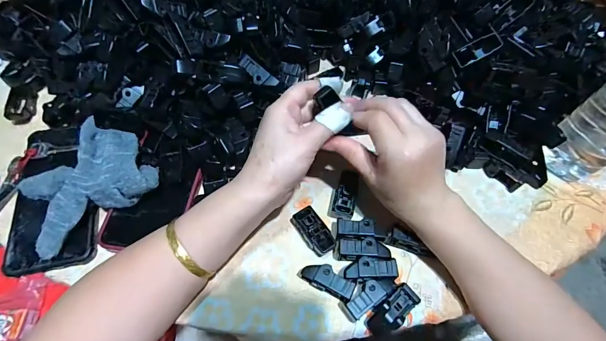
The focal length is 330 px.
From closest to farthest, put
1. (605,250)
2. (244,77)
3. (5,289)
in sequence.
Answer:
(244,77) < (5,289) < (605,250)

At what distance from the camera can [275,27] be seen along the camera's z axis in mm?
387

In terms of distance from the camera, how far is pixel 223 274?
12.28 inches

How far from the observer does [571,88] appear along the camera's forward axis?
0.41m

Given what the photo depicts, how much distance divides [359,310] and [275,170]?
13.9 centimetres

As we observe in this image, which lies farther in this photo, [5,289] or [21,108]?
[5,289]

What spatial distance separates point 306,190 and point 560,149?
1.008 ft

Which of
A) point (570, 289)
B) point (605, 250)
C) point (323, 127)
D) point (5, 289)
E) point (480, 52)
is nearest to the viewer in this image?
point (323, 127)

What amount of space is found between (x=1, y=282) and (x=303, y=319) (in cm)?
64.0

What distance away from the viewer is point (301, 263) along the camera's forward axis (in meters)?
0.32

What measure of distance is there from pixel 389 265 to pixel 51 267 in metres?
0.31

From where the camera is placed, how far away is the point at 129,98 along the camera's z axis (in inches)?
14.44

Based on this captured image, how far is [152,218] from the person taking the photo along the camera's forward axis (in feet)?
1.09

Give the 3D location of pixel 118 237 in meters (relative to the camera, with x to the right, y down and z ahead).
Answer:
(-0.174, 0.064, 0.314)

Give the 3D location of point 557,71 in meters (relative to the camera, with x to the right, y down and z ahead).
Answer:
(0.297, -0.115, 0.387)

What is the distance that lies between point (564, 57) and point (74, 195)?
1.760ft

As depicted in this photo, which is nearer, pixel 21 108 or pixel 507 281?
pixel 507 281

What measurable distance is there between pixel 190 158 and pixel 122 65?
0.417 ft

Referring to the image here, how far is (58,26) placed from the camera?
37.2 cm

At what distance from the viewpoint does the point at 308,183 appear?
36.3 cm

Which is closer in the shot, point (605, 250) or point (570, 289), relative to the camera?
point (570, 289)

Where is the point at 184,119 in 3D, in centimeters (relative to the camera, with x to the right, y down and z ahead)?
(-12.7, -5.4, 35.4)

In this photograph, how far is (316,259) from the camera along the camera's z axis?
1.053 ft
